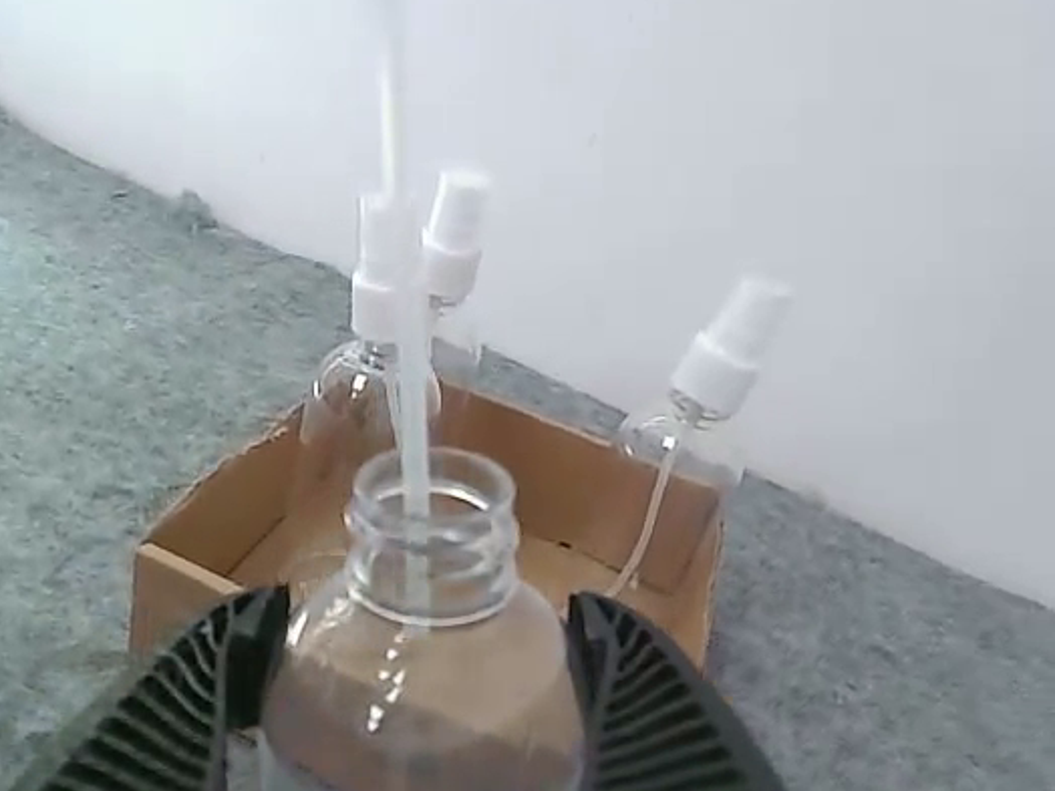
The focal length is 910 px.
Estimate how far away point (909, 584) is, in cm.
39.6
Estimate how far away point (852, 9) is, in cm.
37.5
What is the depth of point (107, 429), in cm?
36.4
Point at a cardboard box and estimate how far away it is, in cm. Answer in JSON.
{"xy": [220, 538], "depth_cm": 30.8}
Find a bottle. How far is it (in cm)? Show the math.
Location: (421, 743)
Edges: (274, 676), (568, 676)
Apparent size = 568 - 274 = 294 px
Physical size: about 3.9 cm
Distance from the camera = focal length * physical size / apparent size = 910 * 3.9 / 294 = 12.1 cm
